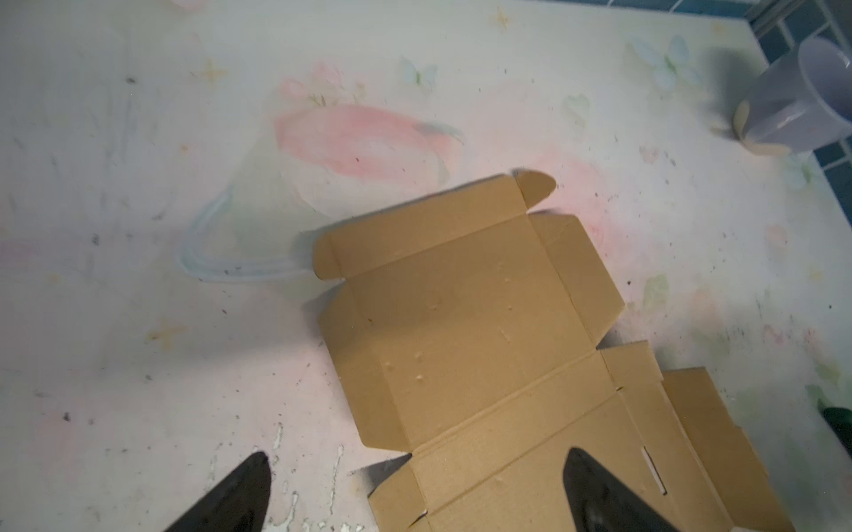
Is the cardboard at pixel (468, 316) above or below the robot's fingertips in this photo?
Above.
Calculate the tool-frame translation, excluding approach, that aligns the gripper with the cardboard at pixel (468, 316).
Right: 2.0 inches; down: 2.1 inches.
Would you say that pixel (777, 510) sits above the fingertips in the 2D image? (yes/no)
No.
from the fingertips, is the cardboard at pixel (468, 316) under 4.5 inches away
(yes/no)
No.
